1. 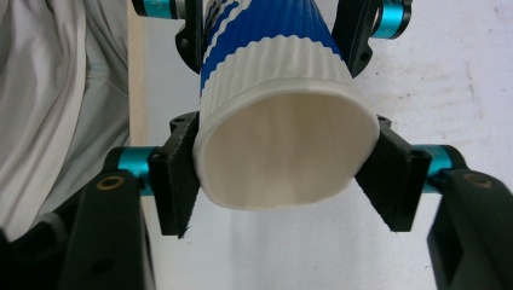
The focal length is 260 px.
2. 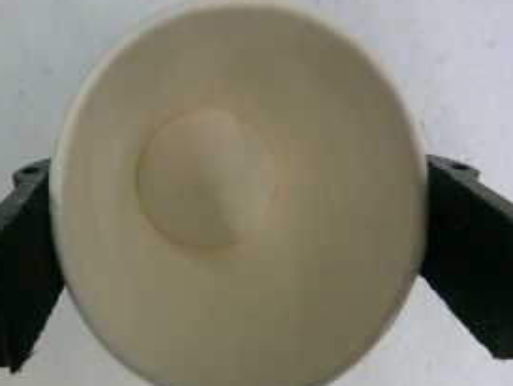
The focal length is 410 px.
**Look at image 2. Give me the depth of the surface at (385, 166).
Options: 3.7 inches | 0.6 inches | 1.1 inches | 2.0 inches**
3.7 inches

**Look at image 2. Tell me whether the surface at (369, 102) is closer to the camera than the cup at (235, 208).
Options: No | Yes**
Yes

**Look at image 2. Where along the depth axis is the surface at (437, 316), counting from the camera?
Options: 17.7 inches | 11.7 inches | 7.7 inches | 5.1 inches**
7.7 inches

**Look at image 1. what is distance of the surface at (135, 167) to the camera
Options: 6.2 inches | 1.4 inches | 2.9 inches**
2.9 inches

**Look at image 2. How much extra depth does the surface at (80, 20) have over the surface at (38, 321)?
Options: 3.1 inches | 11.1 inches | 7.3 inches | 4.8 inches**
3.1 inches

